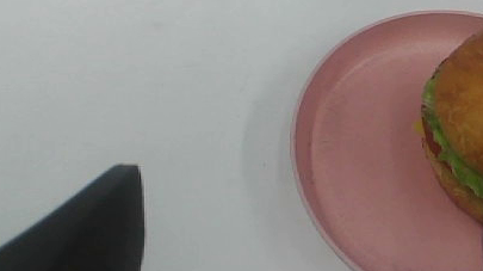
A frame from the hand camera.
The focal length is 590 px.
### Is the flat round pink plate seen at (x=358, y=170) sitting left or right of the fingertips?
Right

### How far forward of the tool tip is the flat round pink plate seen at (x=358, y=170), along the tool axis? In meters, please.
~0.238 meters

